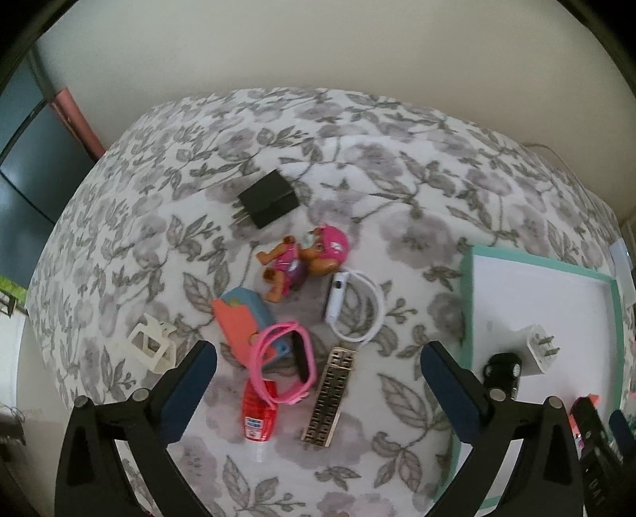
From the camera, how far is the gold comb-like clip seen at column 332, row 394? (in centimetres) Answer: Roughly 16.3 centimetres
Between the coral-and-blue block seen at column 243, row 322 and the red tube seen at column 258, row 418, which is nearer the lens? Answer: The red tube
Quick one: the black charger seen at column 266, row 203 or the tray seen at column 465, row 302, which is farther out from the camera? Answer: The black charger
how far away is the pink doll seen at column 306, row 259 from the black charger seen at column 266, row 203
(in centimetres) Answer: Roughly 7.4 centimetres
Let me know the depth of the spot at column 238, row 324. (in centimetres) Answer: Roughly 18.6 centimetres
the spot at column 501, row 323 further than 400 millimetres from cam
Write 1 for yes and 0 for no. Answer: 0
